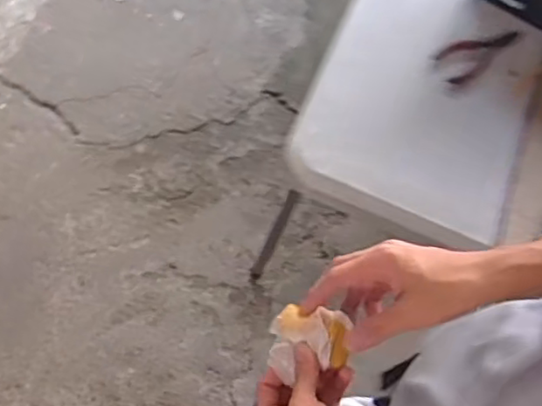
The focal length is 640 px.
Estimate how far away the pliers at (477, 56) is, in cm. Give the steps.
Edges: (444, 82), (519, 31)
Real size parallel to the image plane ≈ 10.9 cm
Size in pixels = √((519 - 444)² + (82 - 31)²) = 91 px
Depth = focal length × real size / size in pixels = 640 × 10.9 / 91 = 76.7 cm
